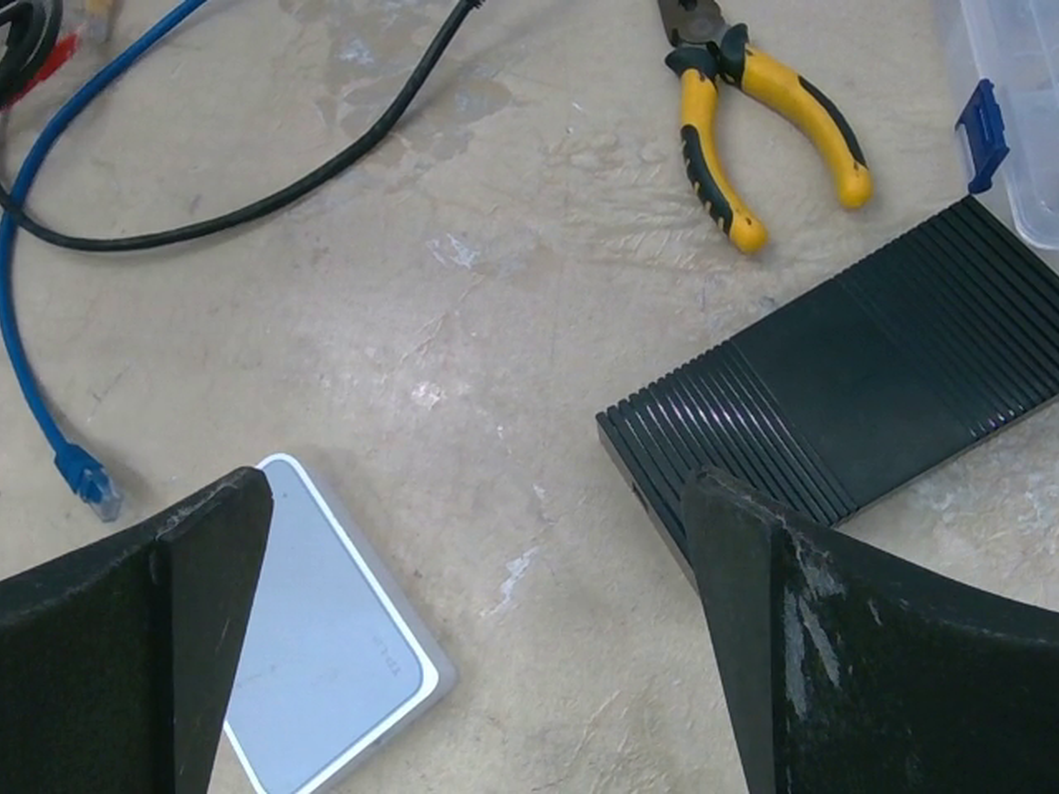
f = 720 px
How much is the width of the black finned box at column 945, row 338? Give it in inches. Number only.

2.5

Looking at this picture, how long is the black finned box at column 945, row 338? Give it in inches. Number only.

5.5

